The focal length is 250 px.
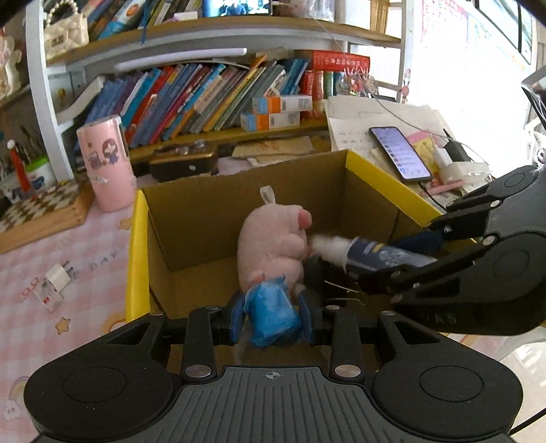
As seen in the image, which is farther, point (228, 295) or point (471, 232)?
point (228, 295)

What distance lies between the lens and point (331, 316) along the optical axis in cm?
10.0

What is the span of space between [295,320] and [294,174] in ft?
0.598

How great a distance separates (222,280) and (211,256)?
0.110ft

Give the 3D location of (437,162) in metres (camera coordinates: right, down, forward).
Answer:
(0.340, -0.151, 0.439)

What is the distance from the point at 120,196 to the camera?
394 millimetres

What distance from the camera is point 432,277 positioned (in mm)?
112

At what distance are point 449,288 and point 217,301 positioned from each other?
225 mm

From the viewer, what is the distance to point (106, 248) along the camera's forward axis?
32.7 centimetres

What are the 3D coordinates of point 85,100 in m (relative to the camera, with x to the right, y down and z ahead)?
(-0.418, -0.298, 0.388)

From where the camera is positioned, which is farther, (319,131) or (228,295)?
(319,131)

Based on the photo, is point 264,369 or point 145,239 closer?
point 264,369

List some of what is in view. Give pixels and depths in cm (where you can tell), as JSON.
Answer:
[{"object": "table", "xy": [85, 259], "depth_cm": 30.8}, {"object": "cardboard box", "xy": [191, 218], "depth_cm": 25.6}, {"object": "pink tumbler", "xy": [109, 164], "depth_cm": 35.4}, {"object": "white plug", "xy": [55, 283]}]

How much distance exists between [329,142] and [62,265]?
2.057 feet

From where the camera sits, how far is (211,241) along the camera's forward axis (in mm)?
284

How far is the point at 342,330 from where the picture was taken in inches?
3.23

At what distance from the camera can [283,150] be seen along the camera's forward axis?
1.850 feet

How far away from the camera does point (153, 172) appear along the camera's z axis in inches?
17.89
